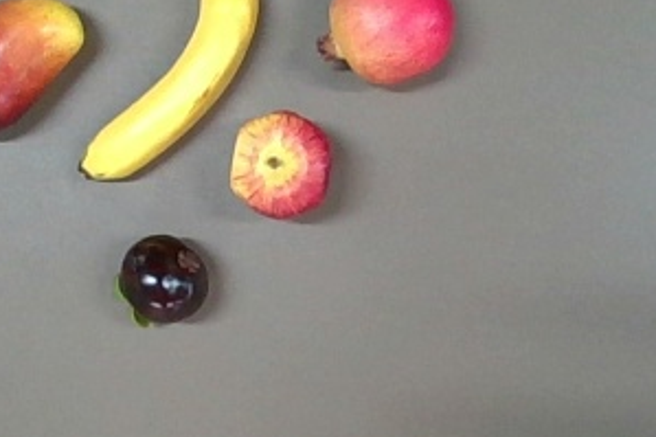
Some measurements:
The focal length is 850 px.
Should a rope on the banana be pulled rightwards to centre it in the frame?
yes
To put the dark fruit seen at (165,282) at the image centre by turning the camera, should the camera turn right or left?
left
